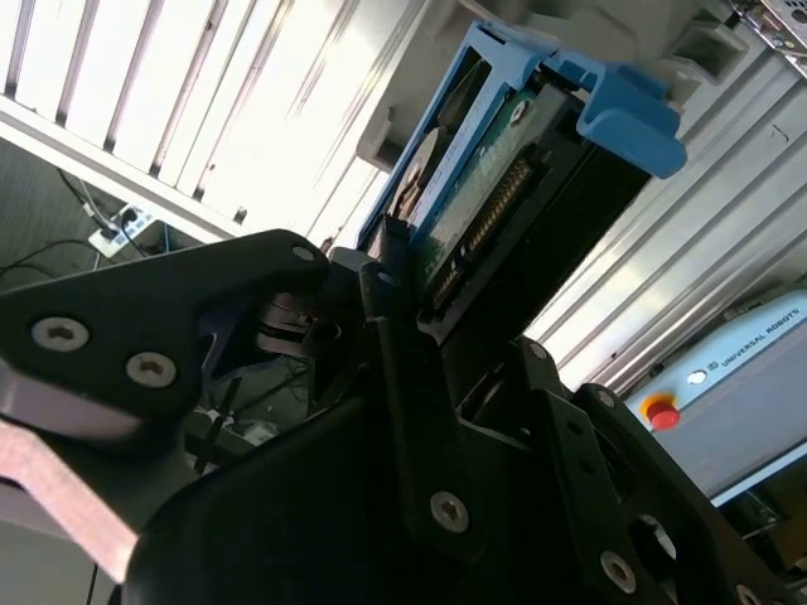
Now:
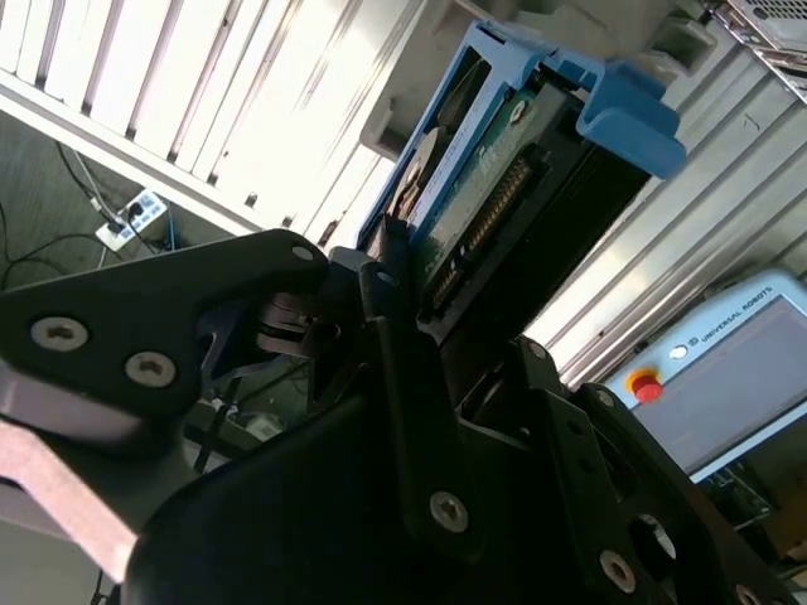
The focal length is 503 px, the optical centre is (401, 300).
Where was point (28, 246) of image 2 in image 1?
[20, 252]
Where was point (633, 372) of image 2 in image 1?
[648, 397]
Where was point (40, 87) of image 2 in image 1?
[11, 96]
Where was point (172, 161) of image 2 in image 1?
[154, 175]
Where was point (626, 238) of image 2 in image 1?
[643, 254]
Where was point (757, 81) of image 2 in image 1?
[787, 89]
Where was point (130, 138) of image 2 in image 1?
[109, 150]
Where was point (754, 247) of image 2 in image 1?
[779, 266]
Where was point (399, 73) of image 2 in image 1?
[399, 79]
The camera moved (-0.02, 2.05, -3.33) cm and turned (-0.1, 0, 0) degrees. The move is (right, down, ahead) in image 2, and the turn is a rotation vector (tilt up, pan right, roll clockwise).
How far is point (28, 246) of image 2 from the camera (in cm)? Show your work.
Same point in image 1: (20, 252)
Lens distortion: small
Without the rotation = (20, 252) rotated by (0.1, 0, 0) degrees = (20, 251)
Disparity in x = 20 - 28 = -8 px, too small to triangulate
Depth ≈ 145.5 cm
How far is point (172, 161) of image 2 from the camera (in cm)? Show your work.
Same point in image 1: (154, 175)
Lens distortion: small
Without the rotation = (154, 175) rotated by (0.1, 0, 0) degrees = (154, 174)
Disparity in x = 154 - 172 = -18 px
Pixels from centre = 154 - 401 = -247 px
Depth = (focal length × move right - pixels from centre × move ahead) / disparity = (503 × (-0.02) - (-247) × (-3.33)) / (-18) = (-10.06 - 822.51) / (-18) = -832.57 / (-18) = 46.3 cm
